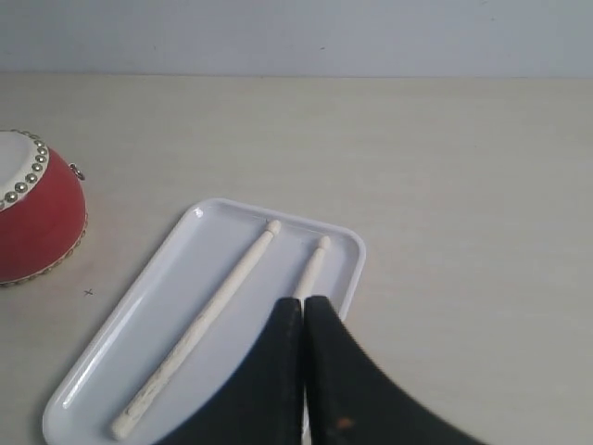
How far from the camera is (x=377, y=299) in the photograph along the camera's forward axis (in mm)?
400

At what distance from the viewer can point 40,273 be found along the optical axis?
44.3 cm

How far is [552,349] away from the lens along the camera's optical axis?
0.36 meters

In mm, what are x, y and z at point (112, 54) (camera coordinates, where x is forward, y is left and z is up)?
(672, 266, 222)

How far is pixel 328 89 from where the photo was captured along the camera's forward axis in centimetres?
63.7

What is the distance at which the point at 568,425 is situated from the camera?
320 mm

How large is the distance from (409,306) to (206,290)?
0.18m

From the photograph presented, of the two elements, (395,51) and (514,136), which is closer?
(514,136)

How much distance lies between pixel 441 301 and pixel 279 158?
0.823ft

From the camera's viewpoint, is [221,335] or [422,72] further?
[422,72]

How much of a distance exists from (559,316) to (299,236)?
0.766 feet

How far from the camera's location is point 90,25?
25.12 inches

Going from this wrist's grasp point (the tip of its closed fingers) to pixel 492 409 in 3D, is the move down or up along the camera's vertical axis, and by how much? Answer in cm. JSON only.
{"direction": "down", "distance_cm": 11.2}

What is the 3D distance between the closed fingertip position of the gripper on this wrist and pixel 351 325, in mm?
277

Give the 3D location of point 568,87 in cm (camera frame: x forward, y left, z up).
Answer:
(59.4, -35.2, 15.3)

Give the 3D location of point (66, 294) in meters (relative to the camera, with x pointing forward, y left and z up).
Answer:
(0.428, 0.213, -0.082)

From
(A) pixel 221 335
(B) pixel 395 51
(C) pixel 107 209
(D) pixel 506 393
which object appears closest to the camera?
(D) pixel 506 393

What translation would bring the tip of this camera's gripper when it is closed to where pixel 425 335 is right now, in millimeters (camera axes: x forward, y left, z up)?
(254, -105, -71)

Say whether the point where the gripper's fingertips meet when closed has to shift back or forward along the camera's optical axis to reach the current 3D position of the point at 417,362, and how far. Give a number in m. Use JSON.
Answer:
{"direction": "forward", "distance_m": 0.239}

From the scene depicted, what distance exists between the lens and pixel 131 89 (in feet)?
2.21

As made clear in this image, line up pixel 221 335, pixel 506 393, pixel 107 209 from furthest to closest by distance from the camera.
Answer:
pixel 107 209
pixel 221 335
pixel 506 393

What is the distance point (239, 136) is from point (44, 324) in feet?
0.98

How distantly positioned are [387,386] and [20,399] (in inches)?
15.21

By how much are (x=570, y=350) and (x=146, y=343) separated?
0.34 metres

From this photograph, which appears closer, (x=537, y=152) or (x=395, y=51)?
(x=537, y=152)

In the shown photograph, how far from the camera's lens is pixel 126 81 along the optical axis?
0.69 metres

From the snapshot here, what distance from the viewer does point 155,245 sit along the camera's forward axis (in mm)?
462
